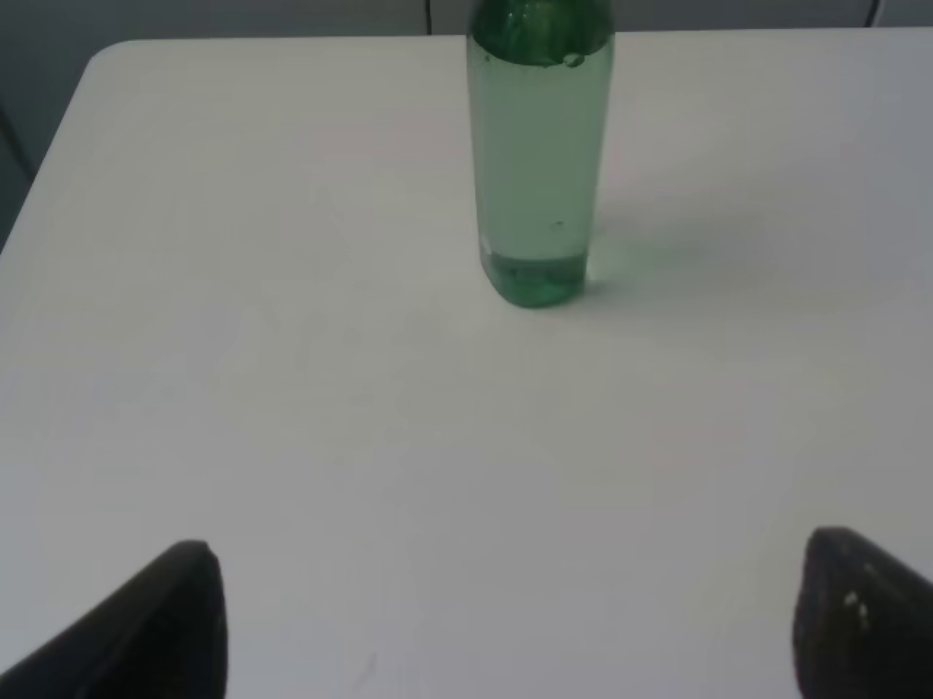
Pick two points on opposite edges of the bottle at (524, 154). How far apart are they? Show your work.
Physical span ≈ 6.3 cm
Edges: (473, 154), (601, 154)
Span in pixels = 601 - 473 = 128 px
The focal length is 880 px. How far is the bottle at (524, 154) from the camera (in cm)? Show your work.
Depth = focal length · physical span / span in pixels = 880 · 6.3 / 128 = 43.3 cm
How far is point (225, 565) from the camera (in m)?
0.404
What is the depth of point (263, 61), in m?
0.638
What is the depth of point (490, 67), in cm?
38.7
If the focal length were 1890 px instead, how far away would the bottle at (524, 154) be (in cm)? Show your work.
Depth = focal length · physical span / span in pixels = 1890 · 6.3 / 128 = 93.0 cm
